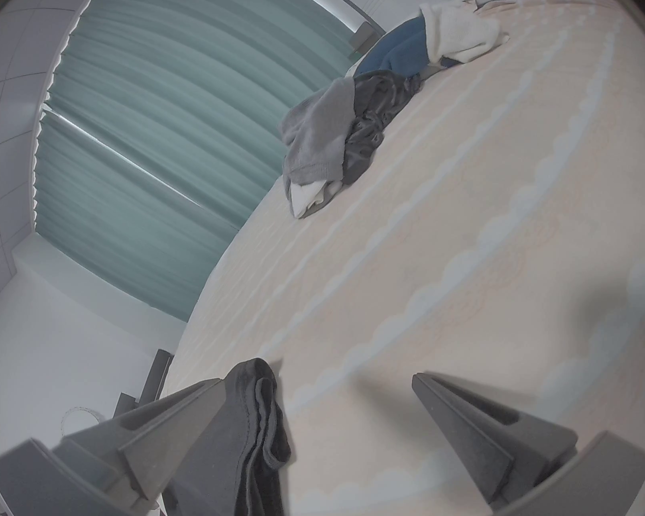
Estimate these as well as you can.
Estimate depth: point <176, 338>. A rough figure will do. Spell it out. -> Eighty-two inches
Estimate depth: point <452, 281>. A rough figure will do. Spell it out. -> Four inches
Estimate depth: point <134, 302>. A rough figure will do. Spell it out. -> Seventy-six inches
